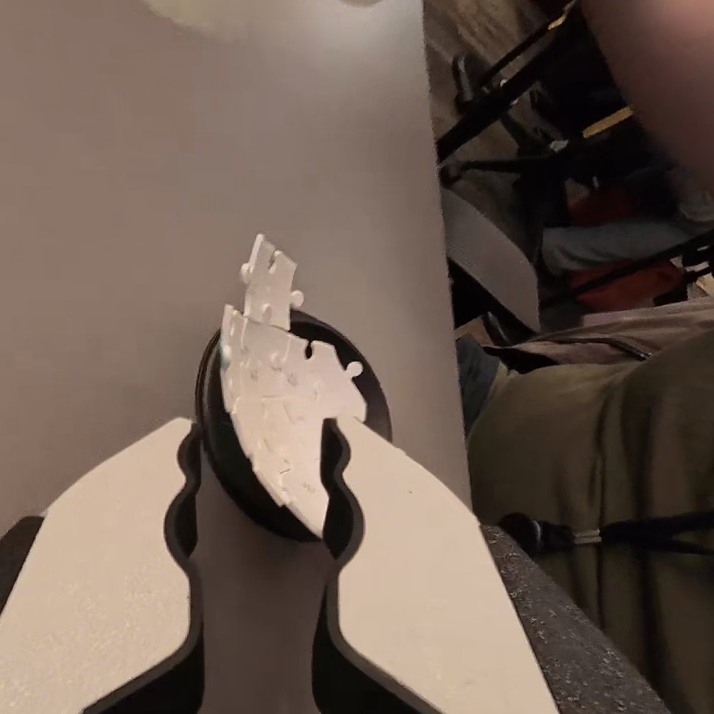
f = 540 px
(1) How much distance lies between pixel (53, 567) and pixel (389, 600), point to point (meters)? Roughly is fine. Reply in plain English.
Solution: The 3D distance between pixel (53, 567) and pixel (389, 600) comes to 0.05 m.
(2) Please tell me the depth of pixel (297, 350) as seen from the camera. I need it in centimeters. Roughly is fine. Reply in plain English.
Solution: Looking through the camera, pixel (297, 350) is about 20 cm away.
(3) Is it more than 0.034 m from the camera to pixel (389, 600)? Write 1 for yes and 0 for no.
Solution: 1
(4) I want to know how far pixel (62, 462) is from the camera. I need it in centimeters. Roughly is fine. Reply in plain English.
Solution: Pixel (62, 462) appears at a camera distance of 14 cm.
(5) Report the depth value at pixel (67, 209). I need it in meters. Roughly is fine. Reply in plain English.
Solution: Pixel (67, 209) has a depth from the camera of 0.17 m.
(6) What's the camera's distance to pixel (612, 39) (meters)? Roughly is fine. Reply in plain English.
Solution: The z-distance from the camera to pixel (612, 39) is 0.41 m.
